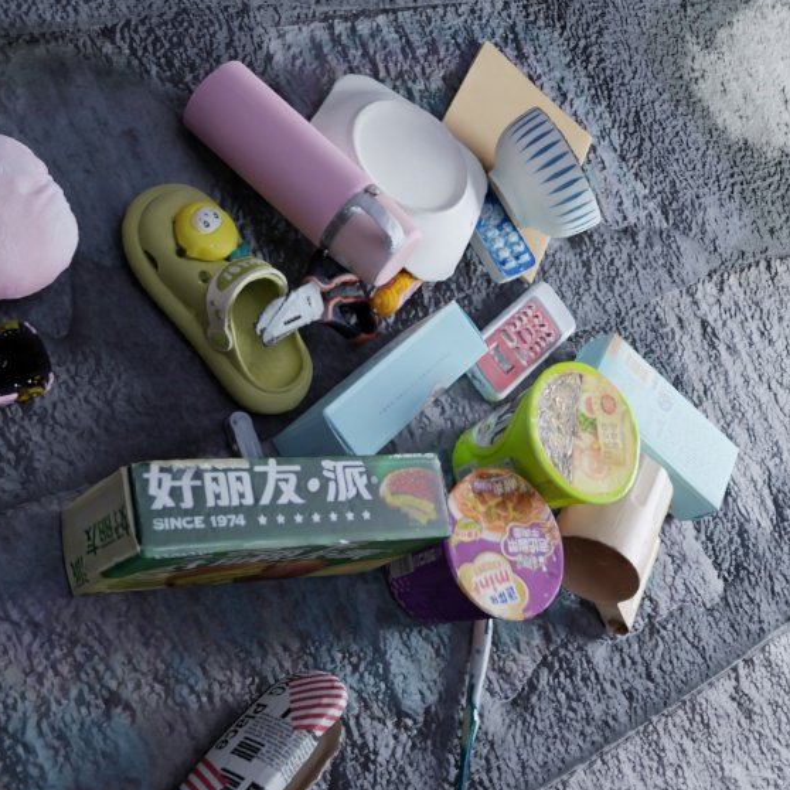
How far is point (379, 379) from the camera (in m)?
0.963
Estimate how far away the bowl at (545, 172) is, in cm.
113.9
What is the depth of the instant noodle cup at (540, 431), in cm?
102.4
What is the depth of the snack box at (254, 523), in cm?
86.8
